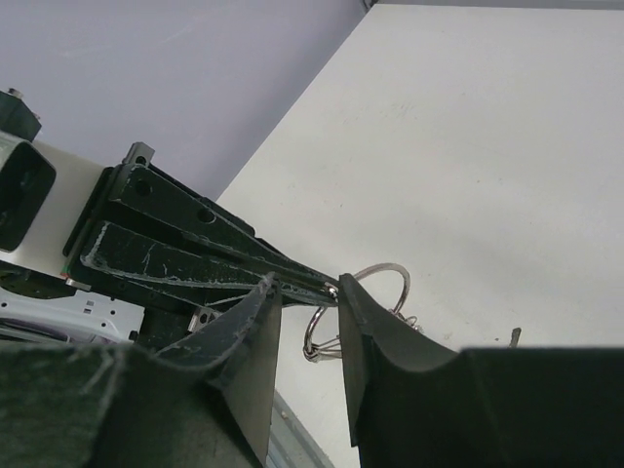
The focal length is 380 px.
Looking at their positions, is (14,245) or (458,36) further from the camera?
(458,36)

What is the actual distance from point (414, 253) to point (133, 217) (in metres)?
0.400

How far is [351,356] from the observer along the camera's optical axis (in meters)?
0.101

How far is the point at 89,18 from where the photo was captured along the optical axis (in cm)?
59.3

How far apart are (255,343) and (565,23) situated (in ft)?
2.255

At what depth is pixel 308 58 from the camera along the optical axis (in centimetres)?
85.8

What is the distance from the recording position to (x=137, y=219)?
182mm

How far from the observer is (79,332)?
1.552 feet

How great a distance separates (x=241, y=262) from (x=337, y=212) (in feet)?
1.410

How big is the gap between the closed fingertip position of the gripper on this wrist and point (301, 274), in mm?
49

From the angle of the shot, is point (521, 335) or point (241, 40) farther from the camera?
point (241, 40)

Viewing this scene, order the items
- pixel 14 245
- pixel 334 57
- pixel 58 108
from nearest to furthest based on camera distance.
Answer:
pixel 14 245 < pixel 58 108 < pixel 334 57

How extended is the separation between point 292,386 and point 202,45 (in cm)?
62.5

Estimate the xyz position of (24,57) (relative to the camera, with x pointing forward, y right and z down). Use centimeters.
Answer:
(56.7, -43.5, -27.1)

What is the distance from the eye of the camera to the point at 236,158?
859 mm

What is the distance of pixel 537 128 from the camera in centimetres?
49.8

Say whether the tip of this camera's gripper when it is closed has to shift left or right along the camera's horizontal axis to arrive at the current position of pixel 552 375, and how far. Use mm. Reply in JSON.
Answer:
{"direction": "right", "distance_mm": 22}

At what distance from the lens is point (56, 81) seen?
60.1 cm

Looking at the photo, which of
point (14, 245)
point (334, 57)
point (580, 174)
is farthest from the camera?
point (334, 57)

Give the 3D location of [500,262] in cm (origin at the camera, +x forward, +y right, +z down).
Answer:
(44.7, 22.2, 3.1)

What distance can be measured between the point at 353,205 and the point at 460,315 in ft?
0.790

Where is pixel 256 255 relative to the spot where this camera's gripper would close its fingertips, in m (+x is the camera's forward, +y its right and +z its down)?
(0.046, -0.028, -0.008)

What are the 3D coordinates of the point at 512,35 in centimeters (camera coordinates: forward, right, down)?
(59.1, 31.3, -31.7)

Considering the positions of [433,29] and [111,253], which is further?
[433,29]

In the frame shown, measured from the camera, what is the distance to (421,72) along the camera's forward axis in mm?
658

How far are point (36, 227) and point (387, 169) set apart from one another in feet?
1.663

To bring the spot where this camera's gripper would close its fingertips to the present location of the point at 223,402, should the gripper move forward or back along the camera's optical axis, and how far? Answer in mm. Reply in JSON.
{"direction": "back", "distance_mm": 96}
